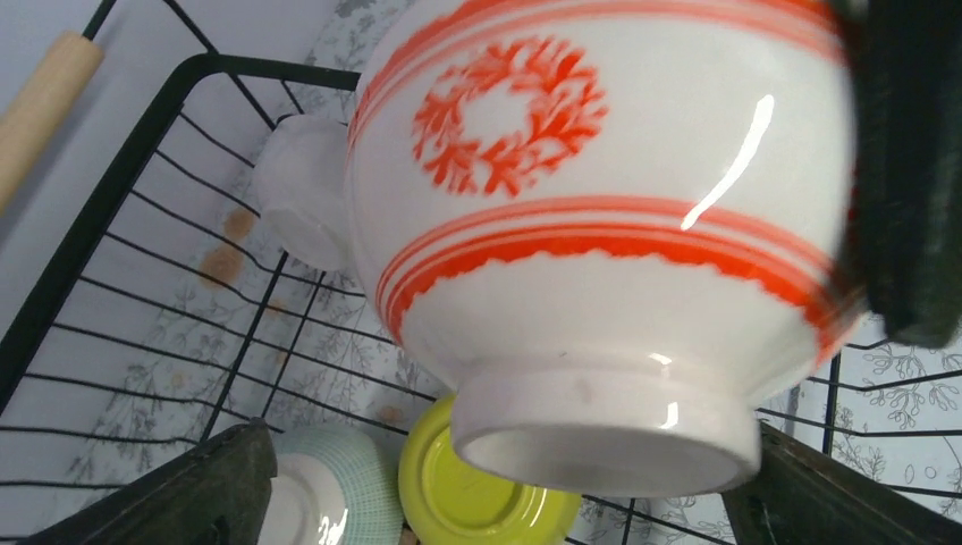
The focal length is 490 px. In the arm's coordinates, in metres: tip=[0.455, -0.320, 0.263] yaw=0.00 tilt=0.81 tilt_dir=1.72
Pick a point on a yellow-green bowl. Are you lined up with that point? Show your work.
Yellow-green bowl: pixel (465, 505)
Where the gripper would land if it went straight down: (492, 448)
Error right in the picture ≈ -0.042 m
Error up in the picture ≈ -0.025 m
Picture right, in the arm's axes = (cos(yaw), sin(yaw)) = (cos(0.00), sin(0.00)) = (1.000, 0.000)
Picture up, in the arm's axes = (-sin(yaw), cos(yaw)) = (0.000, 1.000)
Move = error right × picture right + error up × picture up = -0.042 × (1.000, 0.000) + (-0.025) × (0.000, 1.000) = (-0.042, -0.025) m
New position = tip + move = (0.455, -0.320) + (-0.042, -0.025) = (0.413, -0.345) m
Length of the move = √((-0.042)² + (-0.025)²) = 0.049 m
Lined up (within 0.02 m)? 0.049 ≥ 0.02, so no
